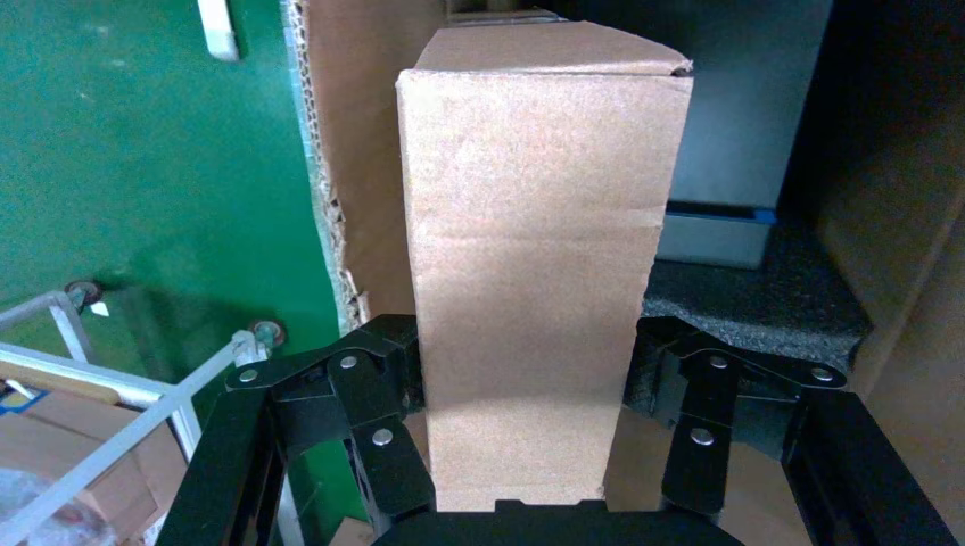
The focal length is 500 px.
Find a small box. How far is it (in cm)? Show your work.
Position in the image: (535, 262)
Opposite edges: (410, 272), (654, 254)
Span in the image = √((654 - 410)² + (272 - 254)²) = 245 px
True span ≈ 5.8 cm
Depth = focal length × true span / span in the image = 500 × 5.8 / 245 = 11.8 cm
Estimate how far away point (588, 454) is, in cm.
15.2
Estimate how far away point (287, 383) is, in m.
0.12
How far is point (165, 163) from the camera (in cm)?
97.7
